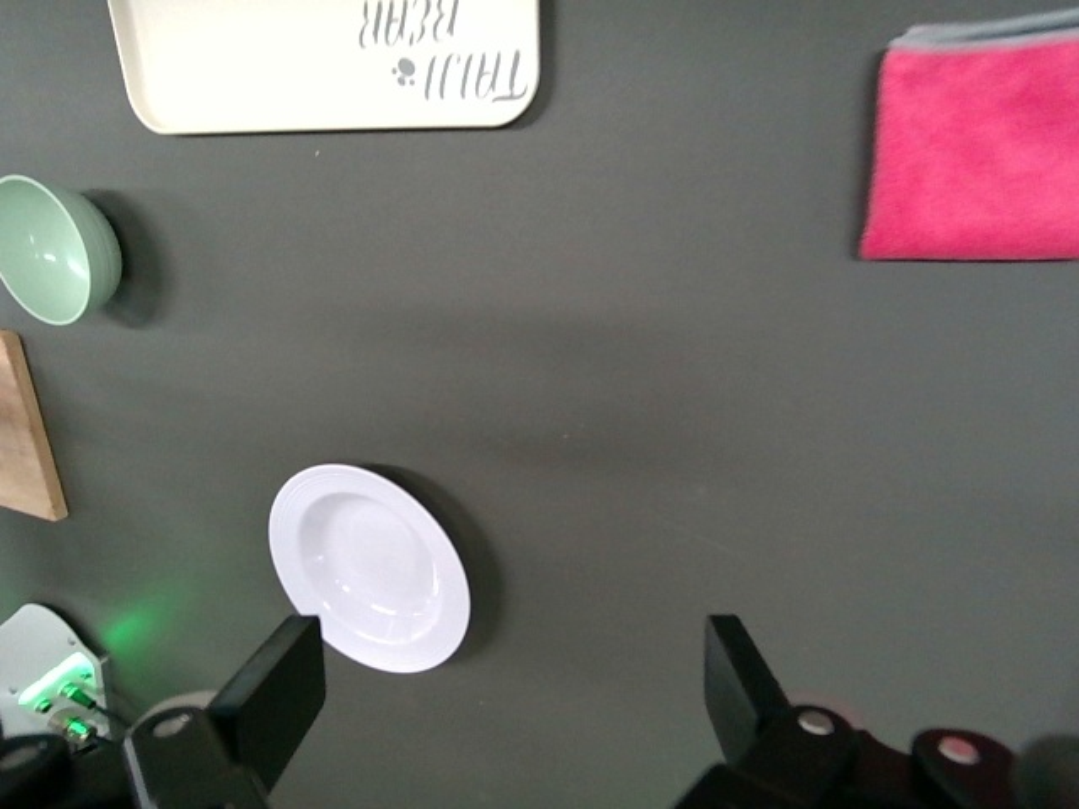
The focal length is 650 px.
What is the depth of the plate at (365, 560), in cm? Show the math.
True span ≈ 21.6 cm
Opposite edges: (289, 483), (450, 655)
Apparent span = √((450 - 289)² + (655 - 483)²) = 236 px
Depth = focal length × true span / apparent span = 650 × 21.6 / 236 = 59.5 cm
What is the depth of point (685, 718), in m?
0.563
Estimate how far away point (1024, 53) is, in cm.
33.0
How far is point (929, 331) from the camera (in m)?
0.398
